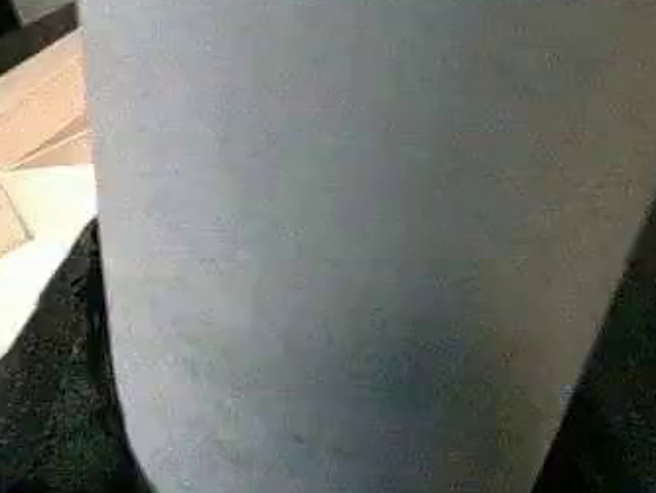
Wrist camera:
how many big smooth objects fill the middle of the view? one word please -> one
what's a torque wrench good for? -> it lets you tighten a bolt or nut to a set torque so it's not too loose or too tight.
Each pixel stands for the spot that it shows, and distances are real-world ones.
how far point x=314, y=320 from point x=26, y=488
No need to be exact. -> 29 millimeters
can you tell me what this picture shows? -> it's a blurry close-up of a big, smooth greyish object that narrows toward the bottom, with dark areas on both sides and some tan and cream flat shapes at the upper left.
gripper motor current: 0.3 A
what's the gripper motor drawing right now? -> the gripper motor is drawing 0.3 A.
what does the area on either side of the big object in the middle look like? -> it's very dark, nearly black, with a lighter tan and cream patch at the upper left.
